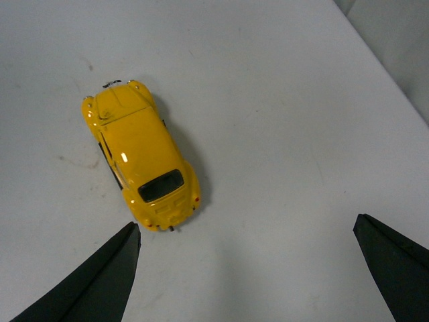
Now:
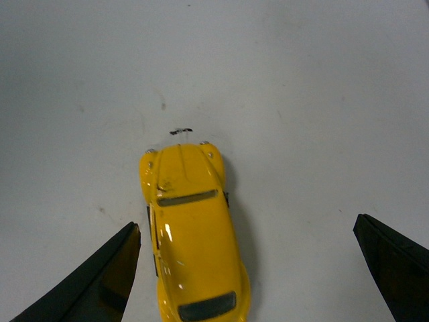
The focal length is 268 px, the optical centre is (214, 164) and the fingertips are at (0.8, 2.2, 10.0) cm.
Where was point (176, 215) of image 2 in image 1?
[117, 126]
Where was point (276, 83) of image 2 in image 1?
[182, 29]
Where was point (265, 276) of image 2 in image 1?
[209, 171]
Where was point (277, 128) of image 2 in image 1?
[191, 62]
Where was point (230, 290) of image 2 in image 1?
[174, 168]
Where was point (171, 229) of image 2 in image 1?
[116, 137]
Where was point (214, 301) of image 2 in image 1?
[165, 180]
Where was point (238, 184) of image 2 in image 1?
[170, 111]
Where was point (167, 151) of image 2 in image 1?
[101, 93]
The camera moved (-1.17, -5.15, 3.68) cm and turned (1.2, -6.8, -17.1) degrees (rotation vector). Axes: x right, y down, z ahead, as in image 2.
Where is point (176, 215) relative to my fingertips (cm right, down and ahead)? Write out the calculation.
In image 1: (117, 126)
Lens distortion: small
Without the rotation = (117, 126) rotated by (-1.2, 6.8, 17.1) degrees = (165, 111)
Parallax in y = 111 - 215 = -104 px
Pixels from centre = 111 - 164 = -53 px
Depth = (focal length · move down - pixels from centre · move ahead) / parallax = (268 · (-5.15) - (-53) · 3.68) / (-104) = (-1380.2 - (-195.04)) / (-104) = -1185.16 / (-104) = 11.4 cm
Right of the camera = (x - centre x) · depth / focal length = (176 - 214) · 11.4 / 268 = -1.6 cm
Down from the camera = (y - centre y) · depth / focal length = (215 - 164) · 11.4 / 268 = 2.2 cm
From the fingertips = (right, down, depth) - fingertips = (-1.6, 2.2, 11.4) - (0.8, 2.2, 10.0) = (-2.4, 0.0, 1.4) cm
Would the fingertips close on that exact spot? maybe
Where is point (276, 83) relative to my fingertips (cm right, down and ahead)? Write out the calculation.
In image 1: (182, 29)
Lens distortion: small
Without the rotation = (182, 29) rotated by (-1.2, 6.8, 17.1) degrees = (253, 37)
Parallax in y = 37 - 83 = -46 px
Pixels from centre = 37 - 164 = -127 px
Depth = (focal length · move down - pixels from centre · move ahead) / parallax = (268 · (-5.15) - (-127) · 3.68) / (-46) = (-1380.2 - (-467.36)) / (-46) = -912.84 / (-46) = 19.8 cm
Right of the camera = (x - centre x) · depth / focal length = (276 - 214) · 19.8 / 268 = 4.6 cm
Down from the camera = (y - centre y) · depth / focal length = (83 - 164) · 19.8 / 268 = -6.0 cm
From the fingertips = (right, down, depth) - fingertips = (4.6, -6.0, 19.8) - (0.8, 2.2, 10.0) = (3.8, -8.2, 9.8) cm
Would the fingertips close on that exact spot? no
